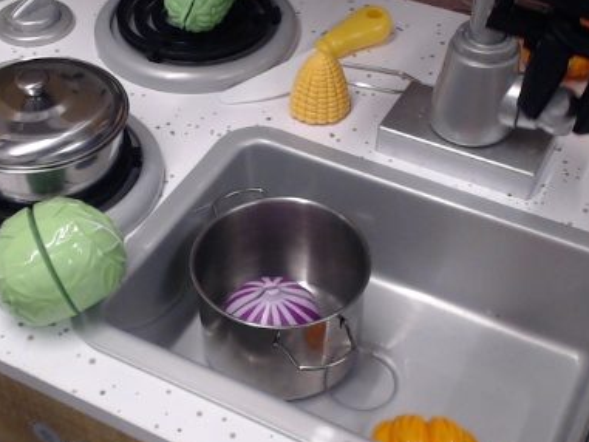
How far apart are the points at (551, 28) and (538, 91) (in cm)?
3.4
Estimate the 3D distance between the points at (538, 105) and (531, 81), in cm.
1.7
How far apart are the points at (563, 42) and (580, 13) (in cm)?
1.6
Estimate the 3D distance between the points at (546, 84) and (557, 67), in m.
0.012
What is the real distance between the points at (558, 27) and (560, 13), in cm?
0.6
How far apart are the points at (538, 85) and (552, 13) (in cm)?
3.5
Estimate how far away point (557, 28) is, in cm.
41.5
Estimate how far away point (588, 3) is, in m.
0.405
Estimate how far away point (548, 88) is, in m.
0.435
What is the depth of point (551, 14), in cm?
41.7
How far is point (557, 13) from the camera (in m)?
0.416
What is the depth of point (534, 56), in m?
0.427
